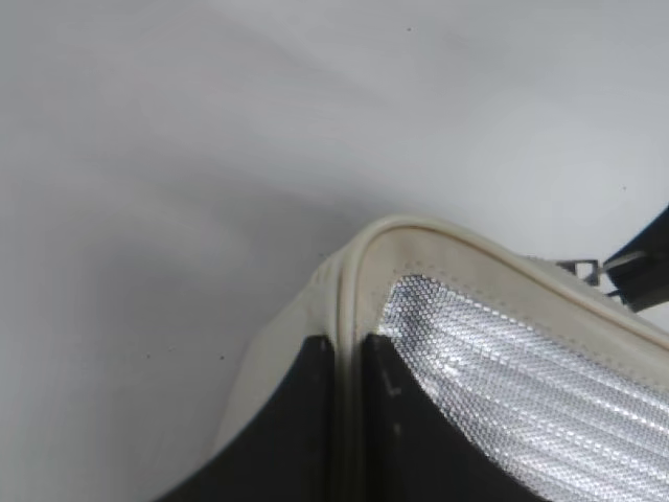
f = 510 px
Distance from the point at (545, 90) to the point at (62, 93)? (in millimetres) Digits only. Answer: 276
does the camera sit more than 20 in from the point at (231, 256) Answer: no
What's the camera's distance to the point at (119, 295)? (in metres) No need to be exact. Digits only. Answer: 0.24
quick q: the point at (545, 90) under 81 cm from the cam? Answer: yes
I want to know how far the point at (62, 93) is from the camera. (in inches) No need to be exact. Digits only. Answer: 10
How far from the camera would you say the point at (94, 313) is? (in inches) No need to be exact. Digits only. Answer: 9
